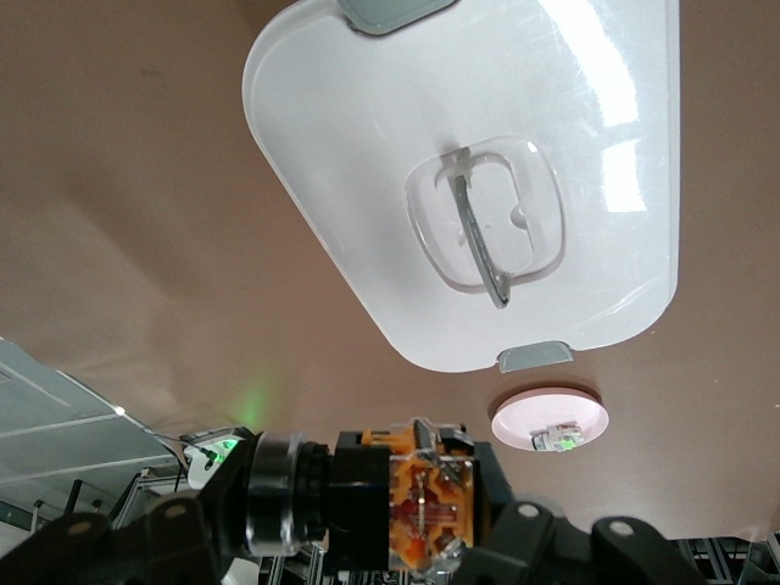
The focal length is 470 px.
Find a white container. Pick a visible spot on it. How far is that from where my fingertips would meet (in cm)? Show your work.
Where the fingertips would meet: at (364, 476), depth ≈ 16.4 cm
White container: at (542, 102), depth ≈ 25.8 cm
Forward = object depth - fingertip depth = 25.8 - 16.4 = 9.4 cm
Right of the fingertips ≈ 9.2 cm
Down from the fingertips ≈ -16.9 cm
Straight-line distance = √(forward² + right² + down²) = √(9.4² + 9.2² + (-16.9)²) = 21.4 cm
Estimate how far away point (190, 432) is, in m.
0.913
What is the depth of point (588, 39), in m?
0.233
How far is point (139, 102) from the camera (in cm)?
43.5
